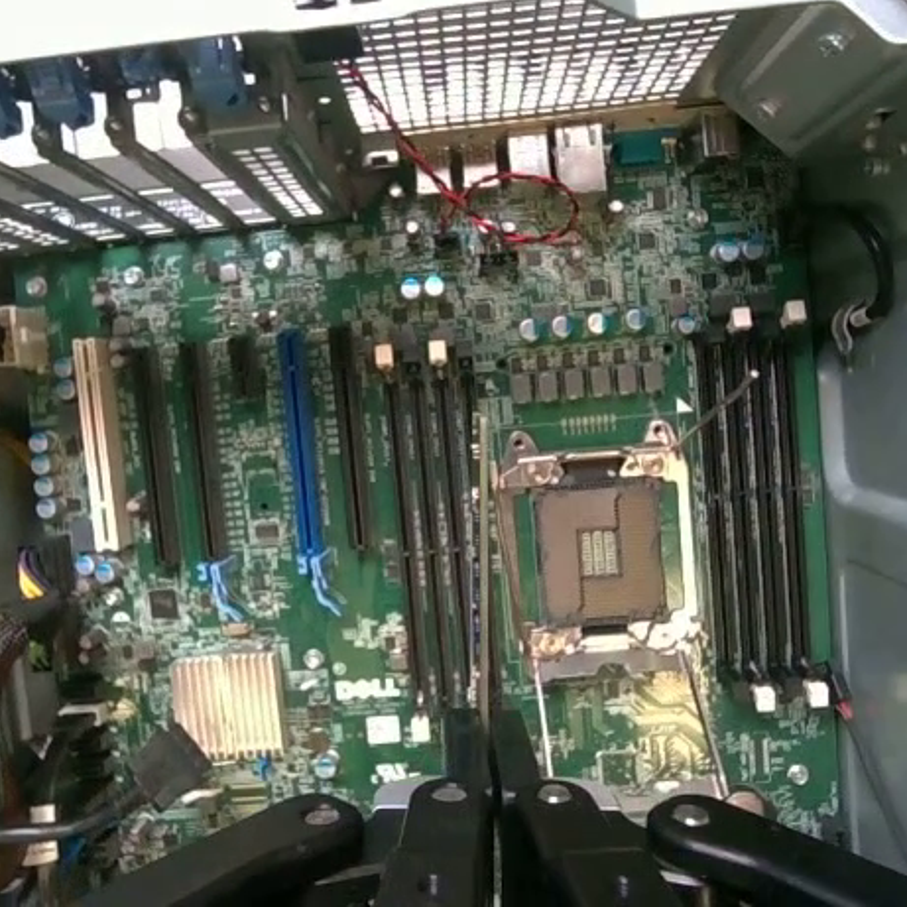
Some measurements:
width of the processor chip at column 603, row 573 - 4.9 cm
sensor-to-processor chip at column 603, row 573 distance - 31.5 cm
